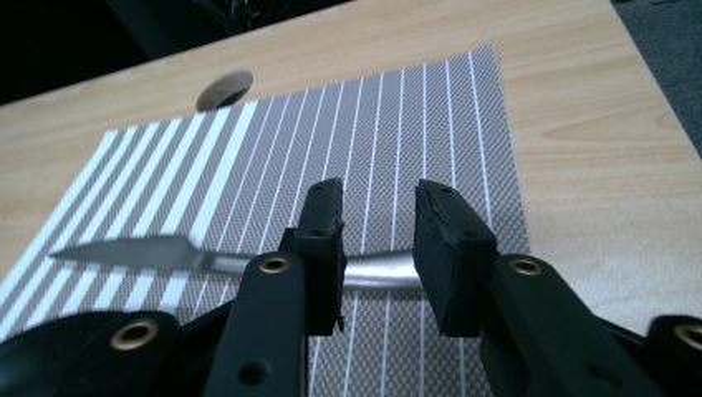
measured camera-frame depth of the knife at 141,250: 19.4 cm
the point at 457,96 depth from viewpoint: 18.6 cm
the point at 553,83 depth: 17.0 cm
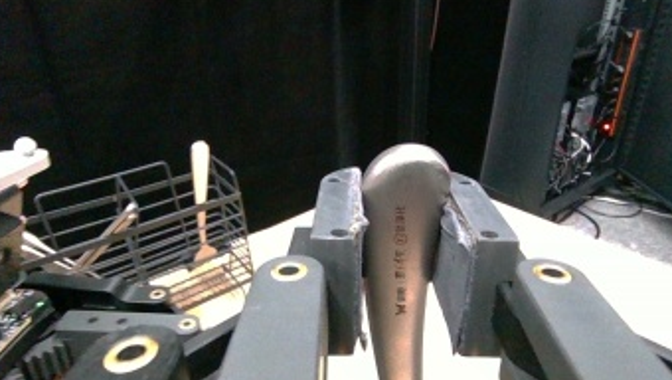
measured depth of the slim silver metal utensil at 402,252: 9.4 cm
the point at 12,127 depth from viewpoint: 93.8 cm
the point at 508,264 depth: 7.4 cm
